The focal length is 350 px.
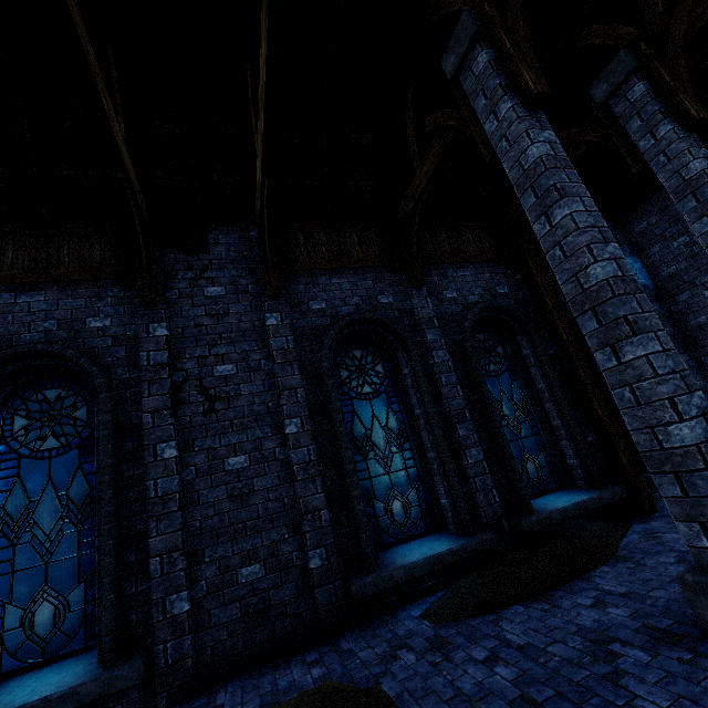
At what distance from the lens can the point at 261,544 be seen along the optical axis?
5.05 meters

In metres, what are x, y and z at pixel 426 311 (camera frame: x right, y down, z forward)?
(1.50, -0.88, 7.34)

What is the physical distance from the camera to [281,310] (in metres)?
6.45

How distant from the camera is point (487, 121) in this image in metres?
4.62

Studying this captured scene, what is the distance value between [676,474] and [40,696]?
21.8ft

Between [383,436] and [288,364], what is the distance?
7.23 feet

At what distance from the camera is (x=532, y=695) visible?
2859 millimetres

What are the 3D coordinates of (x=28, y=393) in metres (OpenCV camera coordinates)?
(-4.89, 0.59, 5.32)

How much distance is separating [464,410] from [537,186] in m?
3.99

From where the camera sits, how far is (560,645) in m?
3.41

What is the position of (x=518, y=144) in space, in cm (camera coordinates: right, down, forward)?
(196, -250, 423)

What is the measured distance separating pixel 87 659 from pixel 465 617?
15.2 ft

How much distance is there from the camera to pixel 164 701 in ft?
13.6

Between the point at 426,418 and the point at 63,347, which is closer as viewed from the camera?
the point at 63,347

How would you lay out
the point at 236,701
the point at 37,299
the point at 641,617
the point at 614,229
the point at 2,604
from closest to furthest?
the point at 641,617
the point at 236,701
the point at 2,604
the point at 37,299
the point at 614,229

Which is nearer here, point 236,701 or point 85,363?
point 236,701

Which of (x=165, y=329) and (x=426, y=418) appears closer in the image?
(x=165, y=329)

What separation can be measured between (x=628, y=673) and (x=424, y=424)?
389 centimetres

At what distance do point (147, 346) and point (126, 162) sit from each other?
2645 mm

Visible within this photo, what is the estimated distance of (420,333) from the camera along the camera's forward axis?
7.17 meters

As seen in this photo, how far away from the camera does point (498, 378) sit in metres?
7.77

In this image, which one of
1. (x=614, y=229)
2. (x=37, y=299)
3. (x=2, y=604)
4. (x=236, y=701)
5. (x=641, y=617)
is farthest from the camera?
(x=614, y=229)

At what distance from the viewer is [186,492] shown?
5043 mm
